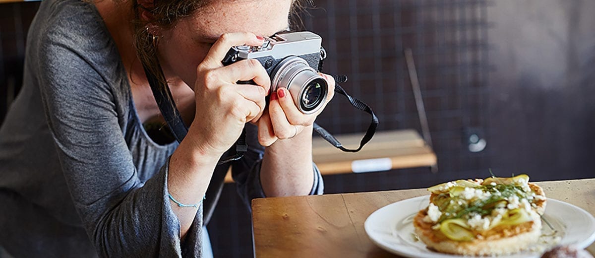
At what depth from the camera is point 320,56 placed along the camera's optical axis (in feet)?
3.35

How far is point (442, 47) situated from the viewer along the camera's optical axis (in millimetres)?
2293

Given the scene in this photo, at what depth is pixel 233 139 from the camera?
2.96ft

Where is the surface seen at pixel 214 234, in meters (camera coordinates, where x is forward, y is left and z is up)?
(2.39, 0.28, -0.35)

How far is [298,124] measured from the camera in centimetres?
96

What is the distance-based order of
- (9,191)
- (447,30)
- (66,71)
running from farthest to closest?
1. (447,30)
2. (9,191)
3. (66,71)

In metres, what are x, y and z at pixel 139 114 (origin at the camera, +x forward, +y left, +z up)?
(1.18, 0.26, 0.02)

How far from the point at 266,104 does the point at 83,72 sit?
0.90 ft

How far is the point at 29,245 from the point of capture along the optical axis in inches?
53.2

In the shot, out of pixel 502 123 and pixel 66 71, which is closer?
pixel 66 71

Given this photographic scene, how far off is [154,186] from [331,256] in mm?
318

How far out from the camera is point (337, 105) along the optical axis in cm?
231

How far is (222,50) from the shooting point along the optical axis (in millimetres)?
886

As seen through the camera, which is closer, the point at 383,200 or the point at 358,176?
the point at 383,200

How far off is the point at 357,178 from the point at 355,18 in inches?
20.7

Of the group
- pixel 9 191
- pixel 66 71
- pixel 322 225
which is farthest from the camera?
pixel 9 191

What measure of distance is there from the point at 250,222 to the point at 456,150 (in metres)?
0.72

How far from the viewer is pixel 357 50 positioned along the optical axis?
2293 mm

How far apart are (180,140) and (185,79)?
0.55 feet

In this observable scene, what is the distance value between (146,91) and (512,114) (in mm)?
1536

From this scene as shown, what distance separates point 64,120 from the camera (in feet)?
3.30

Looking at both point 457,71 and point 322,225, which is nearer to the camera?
point 322,225

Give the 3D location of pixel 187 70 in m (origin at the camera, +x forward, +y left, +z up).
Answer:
(0.98, 0.15, 0.08)
